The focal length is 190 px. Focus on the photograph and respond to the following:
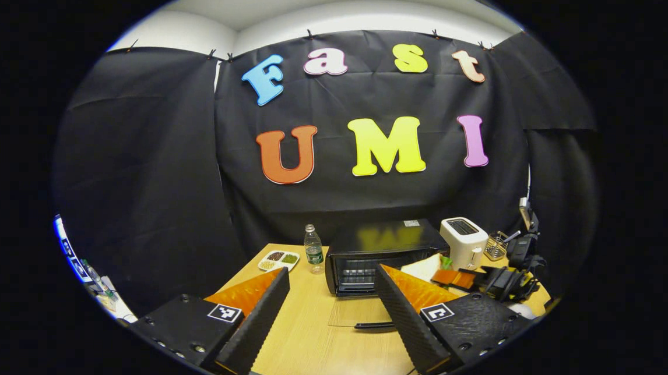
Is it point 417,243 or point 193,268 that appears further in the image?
point 193,268

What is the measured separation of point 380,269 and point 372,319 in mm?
405

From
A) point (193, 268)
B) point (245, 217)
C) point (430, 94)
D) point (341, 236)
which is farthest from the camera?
point (245, 217)

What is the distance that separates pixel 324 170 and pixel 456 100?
78.8 cm

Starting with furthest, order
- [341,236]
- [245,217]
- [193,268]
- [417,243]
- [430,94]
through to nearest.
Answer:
[245,217] → [430,94] → [193,268] → [341,236] → [417,243]

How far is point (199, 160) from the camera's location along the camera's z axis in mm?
711

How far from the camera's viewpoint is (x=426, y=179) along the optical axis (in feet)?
2.502

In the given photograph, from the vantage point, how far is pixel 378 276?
0.129 meters

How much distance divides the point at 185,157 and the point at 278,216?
57.2 centimetres

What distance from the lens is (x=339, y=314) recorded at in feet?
1.313

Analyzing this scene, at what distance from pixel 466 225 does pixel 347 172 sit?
550mm

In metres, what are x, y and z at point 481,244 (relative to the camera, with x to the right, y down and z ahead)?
(0.451, 0.195, 0.409)

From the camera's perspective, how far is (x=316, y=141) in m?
0.832

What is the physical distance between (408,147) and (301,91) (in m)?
0.610

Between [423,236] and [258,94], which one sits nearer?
[423,236]

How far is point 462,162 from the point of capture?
713 mm

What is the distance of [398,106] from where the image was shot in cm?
77.1

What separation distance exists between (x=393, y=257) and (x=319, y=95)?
2.749 feet

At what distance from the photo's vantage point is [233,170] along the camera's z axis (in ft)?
2.786

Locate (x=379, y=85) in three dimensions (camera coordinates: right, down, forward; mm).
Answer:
(224, -567, 768)

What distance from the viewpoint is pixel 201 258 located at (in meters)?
0.674

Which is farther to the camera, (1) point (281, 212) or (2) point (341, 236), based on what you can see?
(1) point (281, 212)

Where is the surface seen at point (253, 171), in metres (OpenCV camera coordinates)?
(-0.402, -0.091, 0.863)
